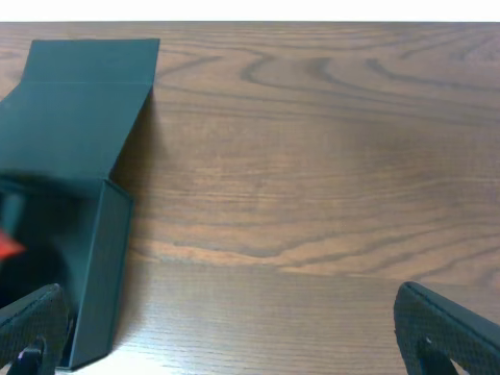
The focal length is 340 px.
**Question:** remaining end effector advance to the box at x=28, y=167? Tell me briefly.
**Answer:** Something like 10.4 inches.

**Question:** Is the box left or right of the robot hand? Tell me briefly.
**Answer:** Hmm, left.

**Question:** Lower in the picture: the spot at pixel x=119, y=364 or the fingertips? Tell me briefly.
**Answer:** In the picture, the spot at pixel x=119, y=364 appears lower than the fingertips.

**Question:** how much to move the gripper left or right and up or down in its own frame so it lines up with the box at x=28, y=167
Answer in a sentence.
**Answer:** It's 8.4 inches left and 2.4 inches down.

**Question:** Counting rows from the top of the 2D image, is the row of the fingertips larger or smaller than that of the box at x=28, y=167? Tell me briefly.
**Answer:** The row number is larger for the fingertips.

